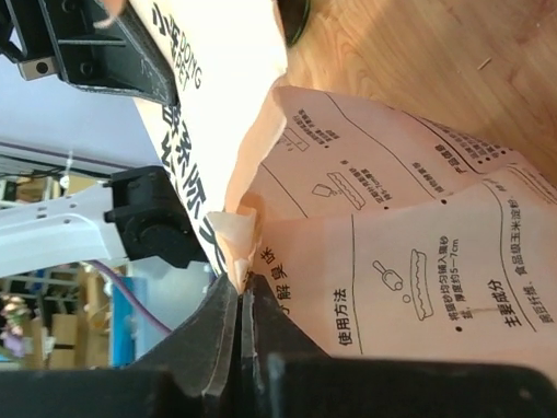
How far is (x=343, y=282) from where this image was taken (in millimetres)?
146

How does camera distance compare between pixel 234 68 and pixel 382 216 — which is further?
pixel 382 216

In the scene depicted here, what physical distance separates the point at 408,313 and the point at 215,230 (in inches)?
2.45

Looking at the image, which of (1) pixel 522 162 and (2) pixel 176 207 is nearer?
(1) pixel 522 162

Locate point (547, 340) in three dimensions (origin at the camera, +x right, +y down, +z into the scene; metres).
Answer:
(0.077, 0.038, 0.139)

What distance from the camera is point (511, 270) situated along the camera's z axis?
0.150m

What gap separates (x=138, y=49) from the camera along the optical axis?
0.196 m

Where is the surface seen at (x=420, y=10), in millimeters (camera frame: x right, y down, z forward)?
(100, -141, 347)

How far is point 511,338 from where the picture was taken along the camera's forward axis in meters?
0.139

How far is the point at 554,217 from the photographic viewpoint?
16.3 centimetres

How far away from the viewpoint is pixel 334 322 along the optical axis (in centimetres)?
13.9

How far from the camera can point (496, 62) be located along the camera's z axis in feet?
0.933

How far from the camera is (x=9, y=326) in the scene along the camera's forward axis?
3.389m

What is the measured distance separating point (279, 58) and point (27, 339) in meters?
3.946

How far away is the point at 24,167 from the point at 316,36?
0.542m

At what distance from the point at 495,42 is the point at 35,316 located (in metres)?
3.947

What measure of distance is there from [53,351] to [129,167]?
3213 mm

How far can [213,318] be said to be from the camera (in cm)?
10.0

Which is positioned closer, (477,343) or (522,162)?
(477,343)

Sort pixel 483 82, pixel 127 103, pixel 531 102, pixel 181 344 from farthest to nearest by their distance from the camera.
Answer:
pixel 127 103
pixel 483 82
pixel 531 102
pixel 181 344

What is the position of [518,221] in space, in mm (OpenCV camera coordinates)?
(78, 4, 160)

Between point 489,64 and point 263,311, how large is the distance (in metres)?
0.246

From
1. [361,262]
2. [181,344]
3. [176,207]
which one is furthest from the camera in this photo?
[176,207]
